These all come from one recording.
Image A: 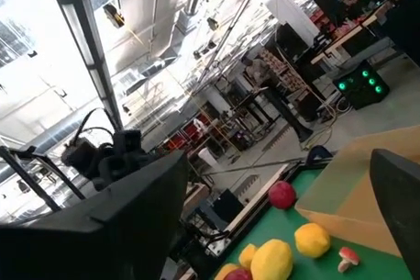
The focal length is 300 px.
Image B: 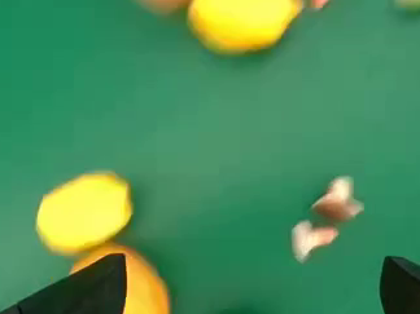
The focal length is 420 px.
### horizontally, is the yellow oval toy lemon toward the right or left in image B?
left

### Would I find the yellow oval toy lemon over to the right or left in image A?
right

